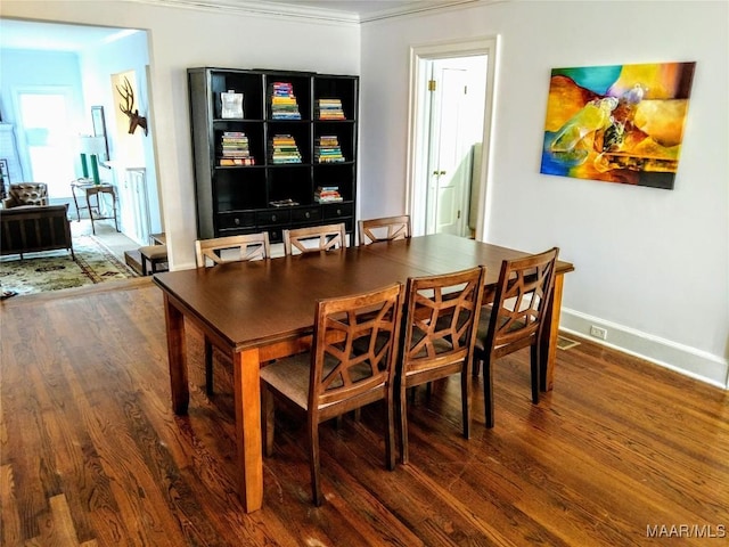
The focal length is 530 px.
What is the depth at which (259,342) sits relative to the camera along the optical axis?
191 cm

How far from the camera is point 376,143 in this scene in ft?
17.8

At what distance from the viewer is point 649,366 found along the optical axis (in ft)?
11.2

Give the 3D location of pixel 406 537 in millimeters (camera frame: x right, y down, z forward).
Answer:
(155, 986, 1987)

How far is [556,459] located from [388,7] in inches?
161

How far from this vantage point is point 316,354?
6.38 feet

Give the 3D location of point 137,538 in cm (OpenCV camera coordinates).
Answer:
(-84, 98, 197)

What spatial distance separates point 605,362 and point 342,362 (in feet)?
7.09

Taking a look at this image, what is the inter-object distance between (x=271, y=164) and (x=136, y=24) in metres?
1.51

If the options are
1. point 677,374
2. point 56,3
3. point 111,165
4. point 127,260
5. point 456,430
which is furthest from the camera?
point 111,165

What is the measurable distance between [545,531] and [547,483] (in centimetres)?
30

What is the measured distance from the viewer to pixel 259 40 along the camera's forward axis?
4.81 metres

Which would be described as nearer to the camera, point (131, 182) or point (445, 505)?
point (445, 505)

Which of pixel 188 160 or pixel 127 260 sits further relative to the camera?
pixel 127 260

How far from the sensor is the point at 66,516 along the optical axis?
208 cm

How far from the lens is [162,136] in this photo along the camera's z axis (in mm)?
4543

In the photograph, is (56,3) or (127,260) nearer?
(56,3)

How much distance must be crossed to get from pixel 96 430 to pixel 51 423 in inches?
10.1

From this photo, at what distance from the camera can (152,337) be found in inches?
147

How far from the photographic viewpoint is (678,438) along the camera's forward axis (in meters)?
2.64

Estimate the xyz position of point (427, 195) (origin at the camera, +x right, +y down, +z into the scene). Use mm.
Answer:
(623, -770, 5242)

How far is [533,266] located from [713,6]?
181 centimetres

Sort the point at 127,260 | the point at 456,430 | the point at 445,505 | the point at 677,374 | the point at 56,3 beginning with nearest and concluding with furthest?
the point at 445,505
the point at 456,430
the point at 677,374
the point at 56,3
the point at 127,260
